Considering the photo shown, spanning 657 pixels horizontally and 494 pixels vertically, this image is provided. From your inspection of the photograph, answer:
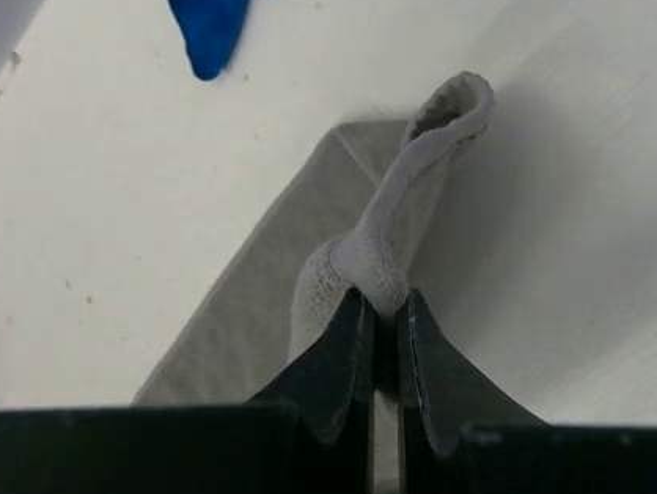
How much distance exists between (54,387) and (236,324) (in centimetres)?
22.2

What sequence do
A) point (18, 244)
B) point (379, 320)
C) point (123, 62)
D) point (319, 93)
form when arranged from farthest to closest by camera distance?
point (18, 244), point (123, 62), point (319, 93), point (379, 320)

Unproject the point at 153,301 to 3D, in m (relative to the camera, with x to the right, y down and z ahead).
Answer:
(-0.142, 0.044, 0.525)

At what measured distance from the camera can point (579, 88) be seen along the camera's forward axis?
1.130ft

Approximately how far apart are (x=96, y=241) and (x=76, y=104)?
0.377 feet

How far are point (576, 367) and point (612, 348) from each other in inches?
0.99

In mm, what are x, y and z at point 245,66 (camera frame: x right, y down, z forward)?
(-59, -130, 448)

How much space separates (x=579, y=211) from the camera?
0.356m

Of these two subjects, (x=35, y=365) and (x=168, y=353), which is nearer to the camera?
(x=168, y=353)

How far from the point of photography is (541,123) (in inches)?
14.09

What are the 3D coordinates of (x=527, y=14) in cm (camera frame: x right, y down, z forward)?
(11.8, -13.8, 35.2)

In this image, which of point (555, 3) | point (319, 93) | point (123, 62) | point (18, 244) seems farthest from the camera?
point (18, 244)

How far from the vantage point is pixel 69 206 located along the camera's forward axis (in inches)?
21.75

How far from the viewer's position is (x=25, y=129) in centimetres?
56.4

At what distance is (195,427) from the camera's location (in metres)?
0.035

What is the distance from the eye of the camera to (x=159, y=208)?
506mm

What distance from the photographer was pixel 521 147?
0.366 meters

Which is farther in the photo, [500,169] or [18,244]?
[18,244]

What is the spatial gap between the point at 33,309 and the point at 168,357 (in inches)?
6.19

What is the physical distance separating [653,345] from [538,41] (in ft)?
0.630

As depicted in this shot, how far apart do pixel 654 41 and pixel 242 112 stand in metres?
0.277

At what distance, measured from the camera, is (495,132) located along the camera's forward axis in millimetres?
372
